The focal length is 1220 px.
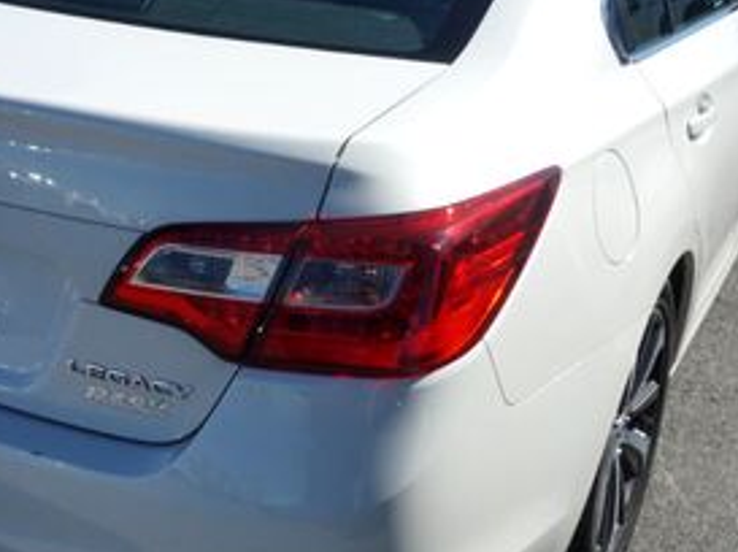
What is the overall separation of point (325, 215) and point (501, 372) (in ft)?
1.32

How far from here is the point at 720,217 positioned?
10.9ft

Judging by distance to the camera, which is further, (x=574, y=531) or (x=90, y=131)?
(x=574, y=531)

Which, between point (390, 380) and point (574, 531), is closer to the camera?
point (390, 380)

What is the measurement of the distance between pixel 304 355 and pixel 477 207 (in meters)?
0.35

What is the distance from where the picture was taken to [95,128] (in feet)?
5.94

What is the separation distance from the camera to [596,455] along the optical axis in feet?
7.70

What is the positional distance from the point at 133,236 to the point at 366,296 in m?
0.35

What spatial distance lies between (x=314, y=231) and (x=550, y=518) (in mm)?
769

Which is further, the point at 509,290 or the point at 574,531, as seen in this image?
the point at 574,531

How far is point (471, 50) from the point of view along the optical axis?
2.14 metres

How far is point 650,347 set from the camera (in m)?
2.78

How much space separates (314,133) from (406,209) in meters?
0.18

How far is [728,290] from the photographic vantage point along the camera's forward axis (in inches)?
181

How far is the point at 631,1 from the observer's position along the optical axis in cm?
267

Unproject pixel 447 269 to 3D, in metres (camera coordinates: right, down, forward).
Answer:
(0.11, -0.01, 1.80)

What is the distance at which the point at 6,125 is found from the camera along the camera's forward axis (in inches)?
72.8

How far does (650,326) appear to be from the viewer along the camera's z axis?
8.79 ft

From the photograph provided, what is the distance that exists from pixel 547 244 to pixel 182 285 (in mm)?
610

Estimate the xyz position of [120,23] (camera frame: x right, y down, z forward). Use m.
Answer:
(-0.47, -0.47, 2.26)

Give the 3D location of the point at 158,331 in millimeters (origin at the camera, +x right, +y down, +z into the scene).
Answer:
(-312, 81, 1801)
